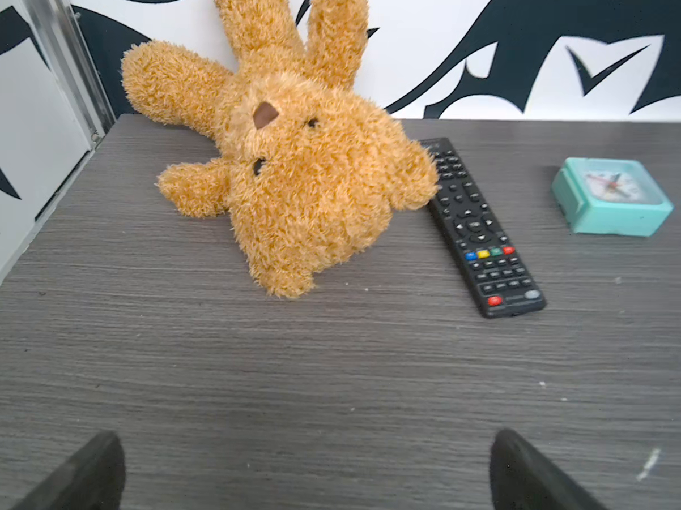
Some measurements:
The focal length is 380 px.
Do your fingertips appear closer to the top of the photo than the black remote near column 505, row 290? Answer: no
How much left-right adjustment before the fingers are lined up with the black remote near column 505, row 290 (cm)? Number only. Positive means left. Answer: -14.4
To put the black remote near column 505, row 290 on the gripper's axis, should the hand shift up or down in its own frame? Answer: down
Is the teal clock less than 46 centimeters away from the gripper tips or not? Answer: yes
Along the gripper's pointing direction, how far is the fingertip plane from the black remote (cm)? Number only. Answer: 15.9
